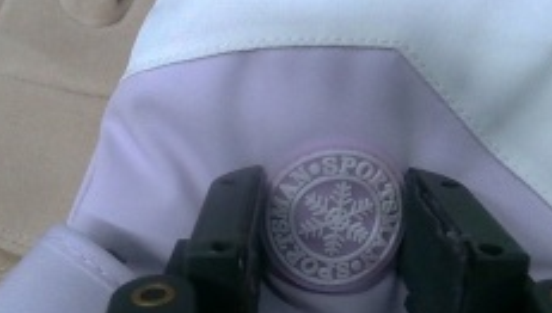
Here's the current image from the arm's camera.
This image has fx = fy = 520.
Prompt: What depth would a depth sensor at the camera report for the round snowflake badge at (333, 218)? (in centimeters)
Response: 9.0 centimetres.

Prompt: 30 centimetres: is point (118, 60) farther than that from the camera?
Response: No.

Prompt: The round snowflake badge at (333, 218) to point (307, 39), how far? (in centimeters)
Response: 3.9 centimetres.

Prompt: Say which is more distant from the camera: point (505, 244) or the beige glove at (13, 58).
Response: The beige glove at (13, 58).

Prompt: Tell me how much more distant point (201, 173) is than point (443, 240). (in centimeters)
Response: 2.0 centimetres.

